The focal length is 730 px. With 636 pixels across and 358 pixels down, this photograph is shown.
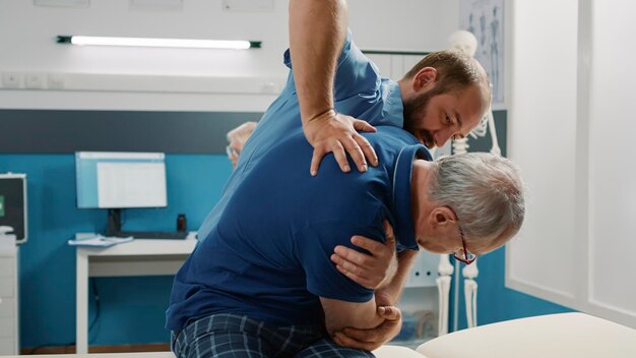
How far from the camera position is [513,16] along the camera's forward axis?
3.72 meters

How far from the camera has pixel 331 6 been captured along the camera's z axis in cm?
143

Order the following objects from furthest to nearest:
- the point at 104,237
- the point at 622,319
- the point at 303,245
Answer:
the point at 104,237
the point at 622,319
the point at 303,245

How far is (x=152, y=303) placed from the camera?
4.50m

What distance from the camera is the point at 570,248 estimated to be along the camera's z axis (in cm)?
327

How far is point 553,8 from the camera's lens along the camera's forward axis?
3408mm

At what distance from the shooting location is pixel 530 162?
3.60m

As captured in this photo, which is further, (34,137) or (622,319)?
(34,137)

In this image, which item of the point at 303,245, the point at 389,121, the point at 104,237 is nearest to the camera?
the point at 303,245

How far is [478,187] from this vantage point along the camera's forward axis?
129cm

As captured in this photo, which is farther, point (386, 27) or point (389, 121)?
point (386, 27)

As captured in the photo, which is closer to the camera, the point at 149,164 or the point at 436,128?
the point at 436,128

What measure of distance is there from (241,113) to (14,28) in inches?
55.4

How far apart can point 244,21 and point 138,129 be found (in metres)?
0.93

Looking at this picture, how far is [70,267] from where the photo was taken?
436cm

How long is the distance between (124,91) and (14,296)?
1.37 m

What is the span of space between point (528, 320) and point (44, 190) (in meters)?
3.29

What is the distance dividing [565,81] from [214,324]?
244cm

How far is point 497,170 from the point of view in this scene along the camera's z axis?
1.32 m

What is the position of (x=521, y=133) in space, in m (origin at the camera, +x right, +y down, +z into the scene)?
(1.04, -0.23, 3.71)

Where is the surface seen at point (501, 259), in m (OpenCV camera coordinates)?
(0.99, 0.44, 3.92)

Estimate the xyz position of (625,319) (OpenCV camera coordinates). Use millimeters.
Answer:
(1174, 537, 2781)

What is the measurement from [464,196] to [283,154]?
1.11ft
